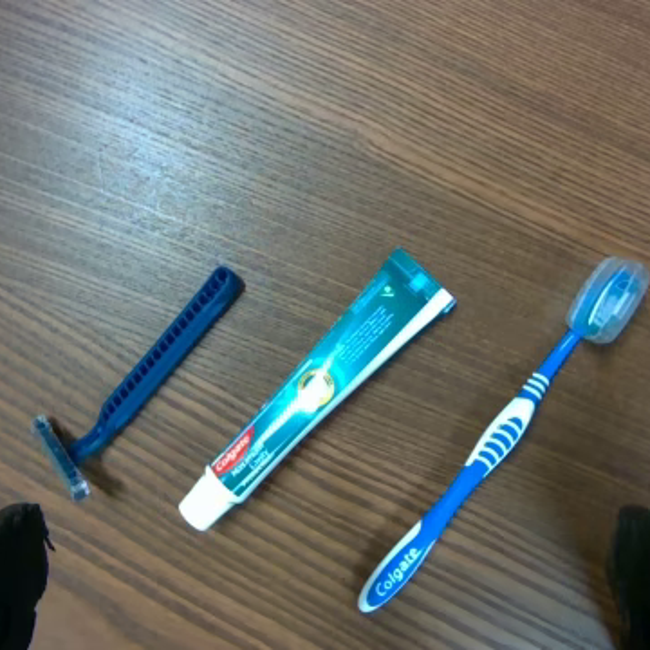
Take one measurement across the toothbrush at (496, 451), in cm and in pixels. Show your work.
True size: about 17.7 cm
Endpoints: (387, 602), (635, 263)
Apparent size = sqrt((635 - 387)^2 + (602 - 263)^2) = 420 px
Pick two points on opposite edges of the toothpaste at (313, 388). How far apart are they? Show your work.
True size: about 14.5 cm
Endpoints: (184, 518), (426, 275)
Apparent size = sqrt((426 - 184)^2 + (518 - 275)^2) = 343 px
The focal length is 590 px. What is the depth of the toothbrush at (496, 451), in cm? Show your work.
Distance from the camera = focal length * true size / apparent size = 590 * 17.7 / 420 = 24.9 cm
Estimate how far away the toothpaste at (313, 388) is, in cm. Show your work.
Distance from the camera = focal length * true size / apparent size = 590 * 14.5 / 343 = 24.9 cm
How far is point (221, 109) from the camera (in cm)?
25.8
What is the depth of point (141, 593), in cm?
26.3
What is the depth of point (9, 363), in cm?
26.2
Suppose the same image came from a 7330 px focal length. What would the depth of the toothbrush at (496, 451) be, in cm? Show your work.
Distance from the camera = focal length * true size / apparent size = 7330 * 17.7 / 420 = 308.9 cm
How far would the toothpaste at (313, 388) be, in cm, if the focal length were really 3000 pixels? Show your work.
Distance from the camera = focal length * true size / apparent size = 3000 * 14.5 / 343 = 126.8 cm
